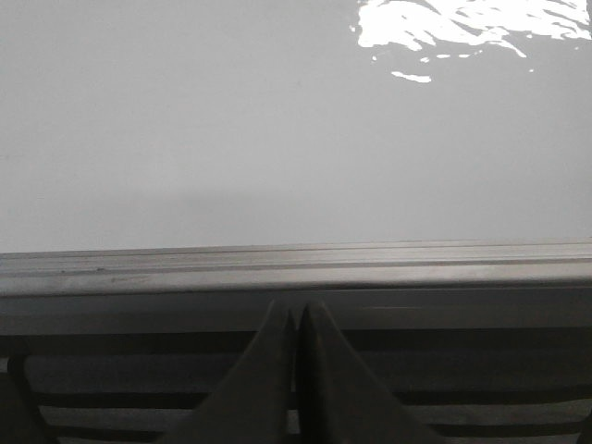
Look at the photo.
Estimate depth: point x=75, y=33. Reply in plain English. 23.1cm, roughly.
For this image, determine the depth of point x=159, y=160. Reply in plain English. Its depth is about 22.2cm.
Along the viewing direction, how far away is point x=258, y=112? Reply in plain English. About 22.0cm.
What is the depth value of point x=102, y=69? Reply in plain English. Point x=102, y=69 sits about 22.8cm away.
Estimate the real-world distance between point x=365, y=239 and point x=52, y=287. Reply in plain English. Approximately 14.6cm.
What is the distance between the camera and point x=52, y=287? Reply in plain English. Roughly 21.1cm.
depth of point x=365, y=239
Reply in plain English. 21.0cm or so.
